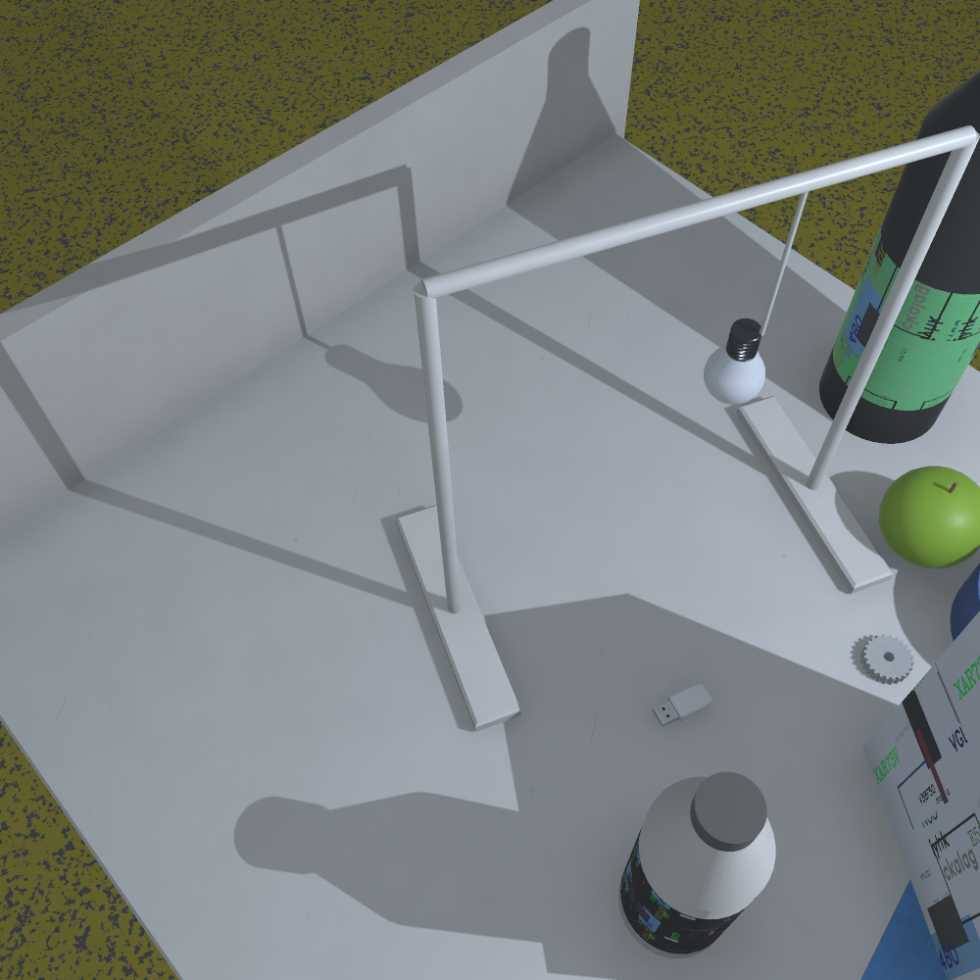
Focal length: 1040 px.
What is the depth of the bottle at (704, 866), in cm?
45.0
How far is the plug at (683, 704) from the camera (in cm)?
66.2
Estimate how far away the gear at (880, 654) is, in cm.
61.2
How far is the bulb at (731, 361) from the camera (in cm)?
56.7
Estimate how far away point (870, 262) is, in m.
0.673
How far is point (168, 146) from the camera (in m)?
2.167
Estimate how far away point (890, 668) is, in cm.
65.5
